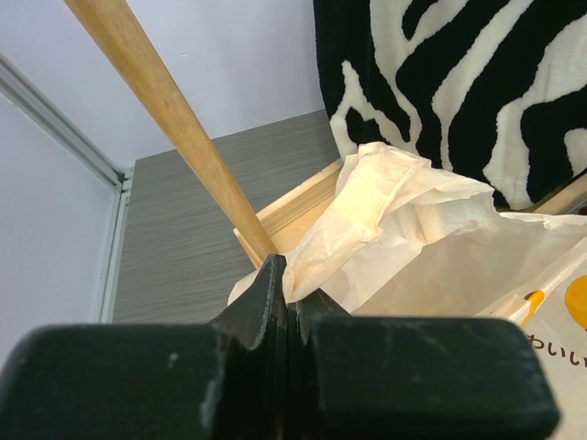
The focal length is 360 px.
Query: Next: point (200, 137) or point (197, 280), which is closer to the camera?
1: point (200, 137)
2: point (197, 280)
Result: 1
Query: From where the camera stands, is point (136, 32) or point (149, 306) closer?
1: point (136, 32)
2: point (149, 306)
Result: 1
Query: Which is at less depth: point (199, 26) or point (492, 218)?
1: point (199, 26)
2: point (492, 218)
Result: 2
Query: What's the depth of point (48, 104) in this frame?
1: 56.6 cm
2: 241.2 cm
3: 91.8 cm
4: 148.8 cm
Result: 1
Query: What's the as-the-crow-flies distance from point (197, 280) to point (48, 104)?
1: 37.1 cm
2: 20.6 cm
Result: 1
